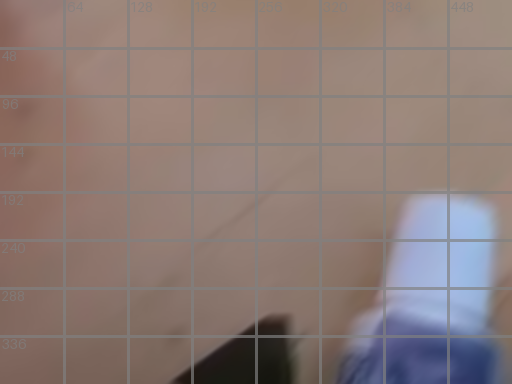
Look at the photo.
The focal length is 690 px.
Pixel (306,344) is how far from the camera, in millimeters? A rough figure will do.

109 mm.

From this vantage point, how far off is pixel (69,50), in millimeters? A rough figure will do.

124 mm.

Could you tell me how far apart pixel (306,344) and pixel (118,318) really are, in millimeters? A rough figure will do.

29 mm.

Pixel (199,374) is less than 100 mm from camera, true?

Yes.

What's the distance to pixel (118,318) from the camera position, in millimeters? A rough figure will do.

108 mm.

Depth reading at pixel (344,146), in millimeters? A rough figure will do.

122 mm.

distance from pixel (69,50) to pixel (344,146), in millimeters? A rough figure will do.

49 mm.

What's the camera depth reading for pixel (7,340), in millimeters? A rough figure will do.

105 mm.

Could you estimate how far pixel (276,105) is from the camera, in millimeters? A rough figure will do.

124 mm.

